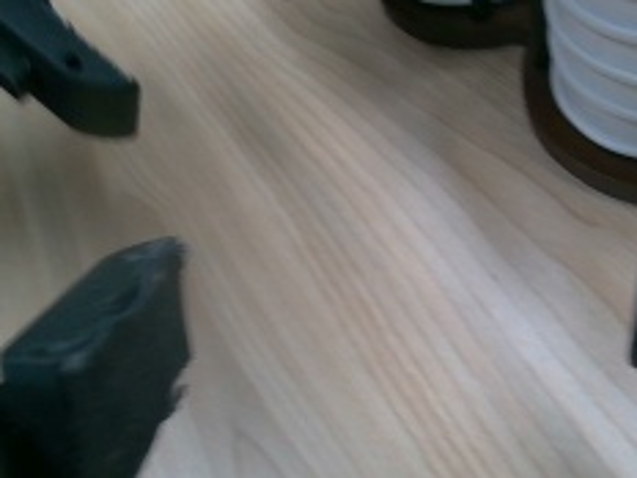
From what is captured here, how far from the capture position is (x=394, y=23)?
0.258 m

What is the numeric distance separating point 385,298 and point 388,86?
0.306ft

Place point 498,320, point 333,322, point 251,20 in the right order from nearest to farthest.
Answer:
point 498,320 → point 333,322 → point 251,20

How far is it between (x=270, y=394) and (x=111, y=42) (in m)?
0.237

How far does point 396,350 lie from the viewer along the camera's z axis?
0.603 ft

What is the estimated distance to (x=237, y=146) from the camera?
0.257 metres

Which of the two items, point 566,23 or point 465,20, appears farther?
point 465,20

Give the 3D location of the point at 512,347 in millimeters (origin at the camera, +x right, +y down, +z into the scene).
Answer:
(56, 32, 170)

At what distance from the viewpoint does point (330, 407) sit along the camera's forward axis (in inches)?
7.20

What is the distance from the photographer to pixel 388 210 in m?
0.211

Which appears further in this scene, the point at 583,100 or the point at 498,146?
the point at 498,146

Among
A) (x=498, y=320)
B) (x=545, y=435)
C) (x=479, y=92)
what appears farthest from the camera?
(x=479, y=92)

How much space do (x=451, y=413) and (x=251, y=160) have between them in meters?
0.133

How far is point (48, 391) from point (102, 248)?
203 mm

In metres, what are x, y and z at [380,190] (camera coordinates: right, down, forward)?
(0.023, -0.017, 0.216)

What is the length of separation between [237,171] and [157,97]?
0.076 meters

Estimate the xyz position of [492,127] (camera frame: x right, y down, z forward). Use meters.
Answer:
(0.063, -0.040, 0.211)

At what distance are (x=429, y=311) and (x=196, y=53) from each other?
0.190m

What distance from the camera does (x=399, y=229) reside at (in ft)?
0.673

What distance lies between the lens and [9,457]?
0.222ft

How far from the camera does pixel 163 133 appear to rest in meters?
0.281

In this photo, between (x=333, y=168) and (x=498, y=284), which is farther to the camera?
(x=333, y=168)

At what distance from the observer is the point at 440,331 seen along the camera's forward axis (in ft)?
0.594
